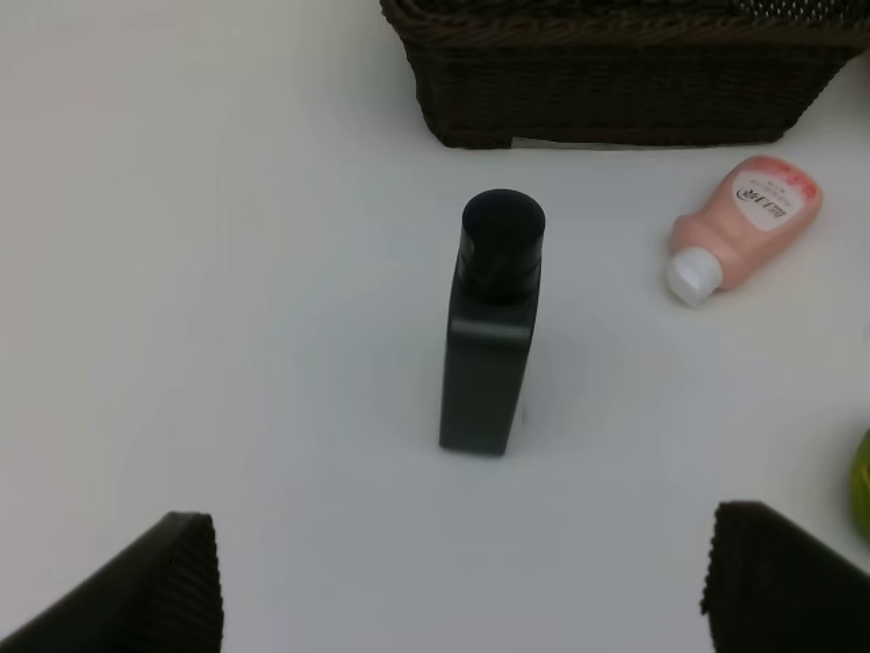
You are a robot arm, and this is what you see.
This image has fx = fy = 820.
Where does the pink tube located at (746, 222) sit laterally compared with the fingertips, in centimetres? right: 16.9 centimetres
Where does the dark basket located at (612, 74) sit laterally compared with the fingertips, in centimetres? right: 9.7 centimetres
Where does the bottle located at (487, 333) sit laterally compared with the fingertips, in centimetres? right: 1.5 centimetres
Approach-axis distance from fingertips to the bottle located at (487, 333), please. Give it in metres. 0.189 metres
